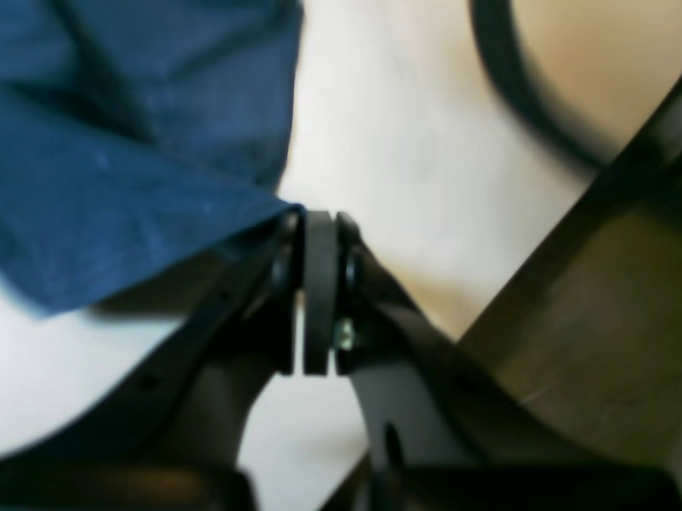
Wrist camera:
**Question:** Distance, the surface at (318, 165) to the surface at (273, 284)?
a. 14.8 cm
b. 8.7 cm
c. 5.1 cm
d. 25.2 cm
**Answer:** a. 14.8 cm

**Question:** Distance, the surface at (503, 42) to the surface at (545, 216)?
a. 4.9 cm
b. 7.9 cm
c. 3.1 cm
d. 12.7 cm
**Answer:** d. 12.7 cm

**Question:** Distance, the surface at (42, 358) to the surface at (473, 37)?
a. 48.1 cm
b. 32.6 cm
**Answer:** b. 32.6 cm

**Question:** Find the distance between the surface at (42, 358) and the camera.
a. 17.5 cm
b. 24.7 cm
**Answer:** a. 17.5 cm

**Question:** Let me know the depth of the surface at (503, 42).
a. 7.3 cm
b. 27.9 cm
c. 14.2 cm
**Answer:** b. 27.9 cm

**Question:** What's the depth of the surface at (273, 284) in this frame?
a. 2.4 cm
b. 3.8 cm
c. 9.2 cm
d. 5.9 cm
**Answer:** c. 9.2 cm

